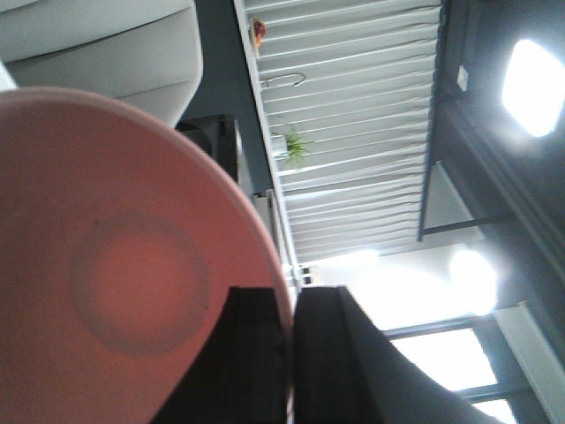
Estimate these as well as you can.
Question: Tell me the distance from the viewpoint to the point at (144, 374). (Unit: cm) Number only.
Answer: 16.3

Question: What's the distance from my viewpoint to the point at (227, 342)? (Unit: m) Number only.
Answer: 0.089

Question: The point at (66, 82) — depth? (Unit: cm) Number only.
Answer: 97.2

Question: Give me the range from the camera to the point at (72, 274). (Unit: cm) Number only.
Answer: 16.6

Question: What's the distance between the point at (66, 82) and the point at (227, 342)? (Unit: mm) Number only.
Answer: 1039

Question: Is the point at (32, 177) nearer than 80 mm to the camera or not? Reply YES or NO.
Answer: NO

